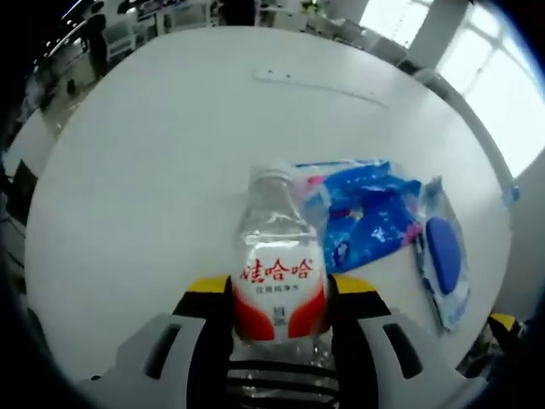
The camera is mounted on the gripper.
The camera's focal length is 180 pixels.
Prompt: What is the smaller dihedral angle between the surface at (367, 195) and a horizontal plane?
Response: Roughly 57 degrees.

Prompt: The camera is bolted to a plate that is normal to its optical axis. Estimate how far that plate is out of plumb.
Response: Roughly 64 degrees.

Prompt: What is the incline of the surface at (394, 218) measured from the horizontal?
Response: Roughly 15 degrees.

